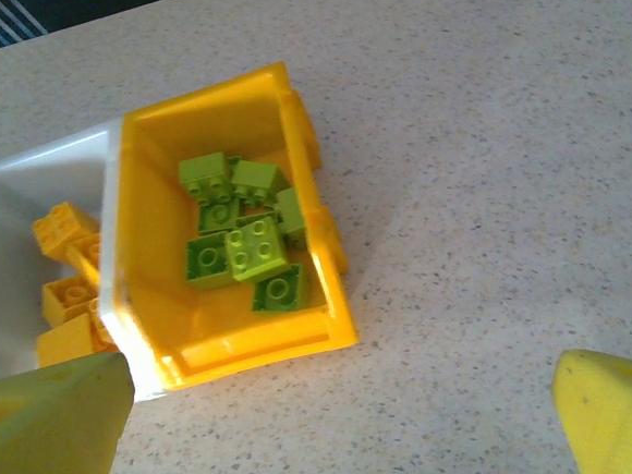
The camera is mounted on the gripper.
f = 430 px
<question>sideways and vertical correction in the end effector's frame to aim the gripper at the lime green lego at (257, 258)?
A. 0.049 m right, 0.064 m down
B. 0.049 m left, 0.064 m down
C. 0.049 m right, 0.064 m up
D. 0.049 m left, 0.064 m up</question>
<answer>B</answer>
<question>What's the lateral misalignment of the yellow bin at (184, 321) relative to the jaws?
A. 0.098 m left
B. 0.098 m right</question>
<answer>A</answer>
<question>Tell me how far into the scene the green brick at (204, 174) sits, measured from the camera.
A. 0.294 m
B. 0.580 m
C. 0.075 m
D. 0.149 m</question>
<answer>A</answer>
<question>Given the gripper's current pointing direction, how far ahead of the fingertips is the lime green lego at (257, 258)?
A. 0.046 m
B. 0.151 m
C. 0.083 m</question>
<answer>B</answer>
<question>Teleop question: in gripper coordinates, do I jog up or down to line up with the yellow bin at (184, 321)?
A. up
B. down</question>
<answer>B</answer>
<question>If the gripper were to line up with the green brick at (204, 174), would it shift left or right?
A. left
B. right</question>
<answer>A</answer>
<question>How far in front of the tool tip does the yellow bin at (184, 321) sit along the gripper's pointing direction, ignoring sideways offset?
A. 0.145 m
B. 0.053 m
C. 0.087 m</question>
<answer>A</answer>
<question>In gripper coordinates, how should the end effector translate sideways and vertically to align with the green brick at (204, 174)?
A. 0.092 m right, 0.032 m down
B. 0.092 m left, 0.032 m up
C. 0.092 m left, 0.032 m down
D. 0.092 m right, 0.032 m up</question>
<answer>C</answer>
